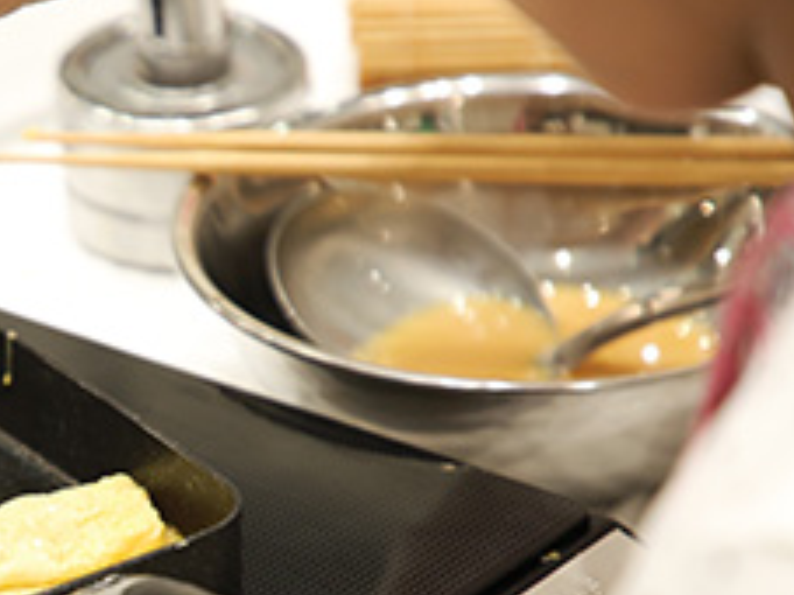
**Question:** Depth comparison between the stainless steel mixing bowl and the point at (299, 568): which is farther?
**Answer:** The stainless steel mixing bowl lies farther out.

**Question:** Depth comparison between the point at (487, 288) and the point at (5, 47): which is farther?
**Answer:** The point at (5, 47) lies farther out.

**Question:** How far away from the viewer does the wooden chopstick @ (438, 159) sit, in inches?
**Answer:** It's about 42.9 inches away.

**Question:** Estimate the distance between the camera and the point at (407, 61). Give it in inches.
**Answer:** Depth: 48.2 inches.

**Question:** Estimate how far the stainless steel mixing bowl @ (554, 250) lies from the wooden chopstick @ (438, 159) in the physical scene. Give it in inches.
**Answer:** Best guess: 2.3 inches.

